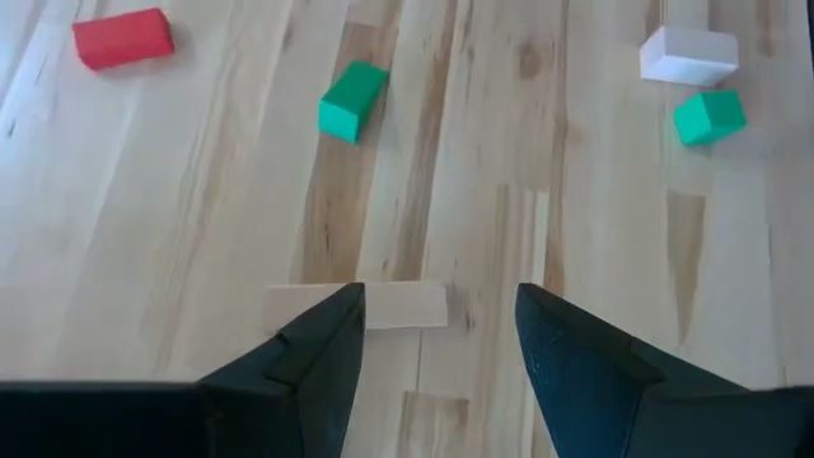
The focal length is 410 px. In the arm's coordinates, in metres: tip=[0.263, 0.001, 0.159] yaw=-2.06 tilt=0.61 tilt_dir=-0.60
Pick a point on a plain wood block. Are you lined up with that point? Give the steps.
Plain wood block: pixel (405, 305)
Spot straight below the gripper: (408, 326)
Gap right in the image ≈ -0.001 m
Gap up in the image ≈ 0.013 m
Image right, in the arm's axes = (cos(yaw), sin(yaw)) = (cos(-2.06), sin(-2.06)) = (-0.470, -0.883)
Image up, in the arm's axes = (-sin(yaw), cos(yaw)) = (0.883, -0.470)
Move = gap right × image right + gap up × image up = -0.001 × (-0.470, -0.883) + 0.013 × (0.883, -0.470) = (0.012, -0.005) m
Target = tip + move = (0.263, 0.001) + (0.012, -0.005) = (0.275, -0.004) m
Length of the move = √(0.012² + (-0.005)²) = 0.013 m
Lined up (within 0.02 m)? 0.013 < 0.02, so yes
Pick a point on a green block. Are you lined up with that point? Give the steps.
Green block: pixel (352, 99)
Spot straight below the gripper: (408, 326)
Gap right in the image ≈ -0.039 m
Gap up in the image ≈ 0.157 m
Image right, in the arm's axes = (cos(yaw), sin(yaw)) = (cos(-2.06), sin(-2.06)) = (-0.470, -0.883)
Image up, in the arm's axes = (-sin(yaw), cos(yaw)) = (0.883, -0.470)
Move = gap right × image right + gap up × image up = -0.039 × (-0.470, -0.883) + 0.157 × (0.883, -0.470) = (0.157, -0.039) m
Target = tip + move = (0.263, 0.001) + (0.157, -0.039) = (0.420, -0.038) m
Length of the move = √(0.157² + (-0.039)²) = 0.162 m
Lined up (within 0.02 m)? 0.162 ≥ 0.02, so no
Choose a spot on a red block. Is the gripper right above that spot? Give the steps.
Red block: pixel (121, 37)
Spot straight below the gripper: (408, 326)
Gap right in the image ≈ -0.208 m
Gap up in the image ≈ 0.203 m
Image right, in the arm's axes = (cos(yaw), sin(yaw)) = (cos(-2.06), sin(-2.06)) = (-0.470, -0.883)
Image up, in the arm's axes = (-sin(yaw), cos(yaw)) = (0.883, -0.470)
Move = gap right × image right + gap up × image up = -0.208 × (-0.470, -0.883) + 0.203 × (0.883, -0.470) = (0.277, 0.088) m
Target = tip + move = (0.263, 0.001) + (0.277, 0.088) = (0.540, 0.089) m
Length of the move = √(0.277² + 0.088²) = 0.291 m
Lined up (within 0.02 m)? 0.291 ≥ 0.02, so no
